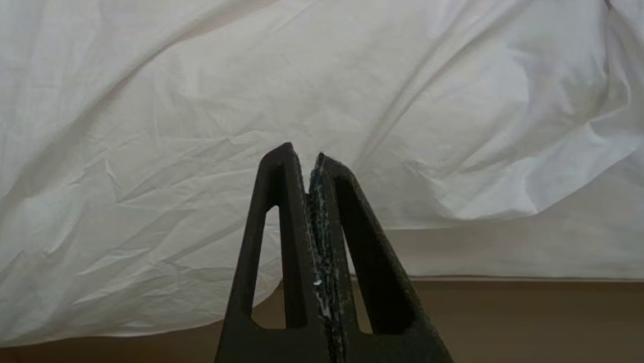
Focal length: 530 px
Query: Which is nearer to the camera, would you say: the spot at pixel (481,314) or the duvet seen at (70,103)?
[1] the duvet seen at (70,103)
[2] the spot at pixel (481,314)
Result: [1] the duvet seen at (70,103)
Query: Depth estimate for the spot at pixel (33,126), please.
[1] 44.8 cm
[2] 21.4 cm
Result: [1] 44.8 cm
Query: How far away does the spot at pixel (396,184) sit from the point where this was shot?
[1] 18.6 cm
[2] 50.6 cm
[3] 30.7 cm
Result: [2] 50.6 cm
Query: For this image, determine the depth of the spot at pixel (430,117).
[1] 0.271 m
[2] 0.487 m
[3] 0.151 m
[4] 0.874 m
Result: [2] 0.487 m
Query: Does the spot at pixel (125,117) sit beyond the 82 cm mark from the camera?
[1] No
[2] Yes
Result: [1] No
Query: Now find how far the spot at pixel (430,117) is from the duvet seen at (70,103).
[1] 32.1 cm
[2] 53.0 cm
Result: [1] 32.1 cm
